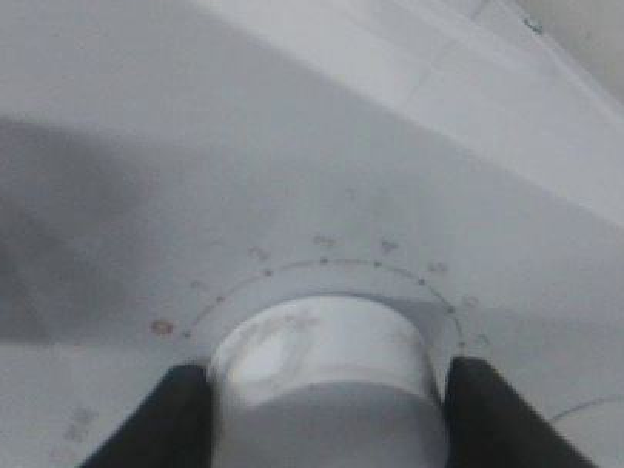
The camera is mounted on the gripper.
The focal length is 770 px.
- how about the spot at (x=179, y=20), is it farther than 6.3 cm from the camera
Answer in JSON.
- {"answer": true}
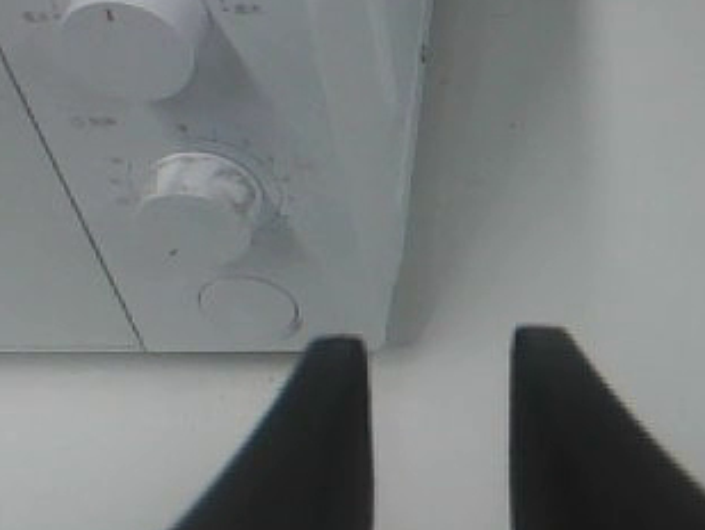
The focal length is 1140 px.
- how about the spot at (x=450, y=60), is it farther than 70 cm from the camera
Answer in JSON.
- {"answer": false}
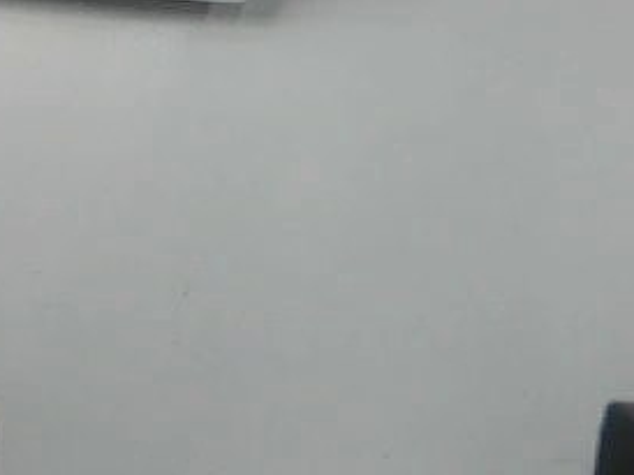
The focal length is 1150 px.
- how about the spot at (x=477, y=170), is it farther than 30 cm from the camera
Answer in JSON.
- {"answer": true}
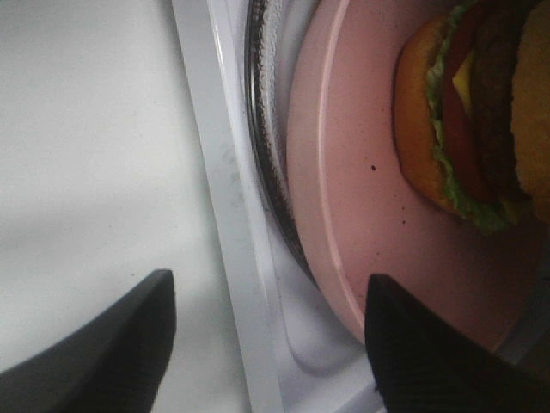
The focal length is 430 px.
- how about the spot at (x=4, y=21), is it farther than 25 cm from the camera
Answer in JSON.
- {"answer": false}
